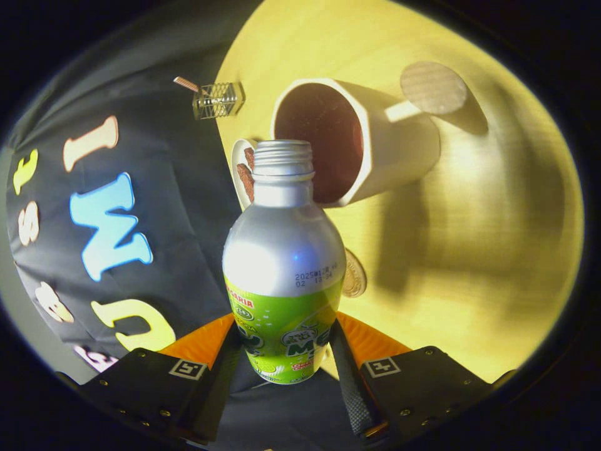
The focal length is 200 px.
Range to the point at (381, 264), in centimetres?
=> 23.3 cm
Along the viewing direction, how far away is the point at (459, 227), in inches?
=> 5.5 in
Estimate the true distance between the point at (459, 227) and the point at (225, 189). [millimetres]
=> 640 mm
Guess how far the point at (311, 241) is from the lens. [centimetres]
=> 8.4 cm
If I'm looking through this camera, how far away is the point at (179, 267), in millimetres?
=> 555 mm
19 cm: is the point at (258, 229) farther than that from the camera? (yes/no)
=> no
